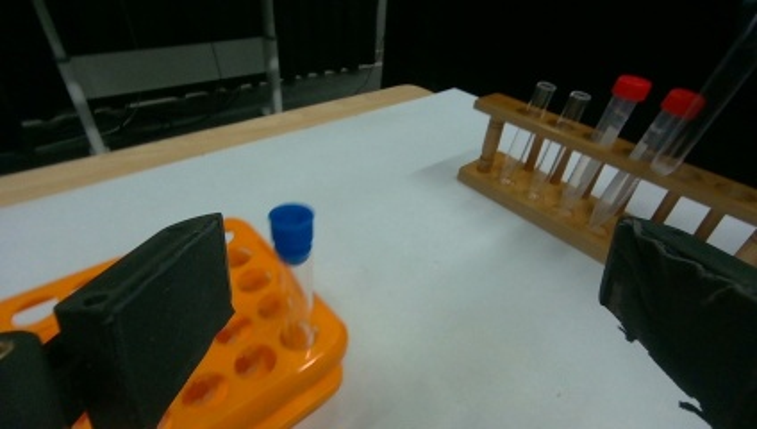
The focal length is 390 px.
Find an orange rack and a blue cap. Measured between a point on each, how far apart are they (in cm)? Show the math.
Orange rack: pixel (261, 383), depth ≈ 16.2 cm
Blue cap: pixel (290, 217), depth ≈ 14.2 cm
Offset in the image plane ≈ 7.2 cm
Depth offset = 16.2 − 14.2 = 2.0 cm
Straight-line distance = √(offset in the image plane² + depth offset²) = √(7.2² + 2.0²) = 7.5 cm
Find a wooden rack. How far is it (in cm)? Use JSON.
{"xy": [722, 193], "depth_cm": 24.1}
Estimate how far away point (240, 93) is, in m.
2.135
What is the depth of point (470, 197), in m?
0.375
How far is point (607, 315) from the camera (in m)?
0.268
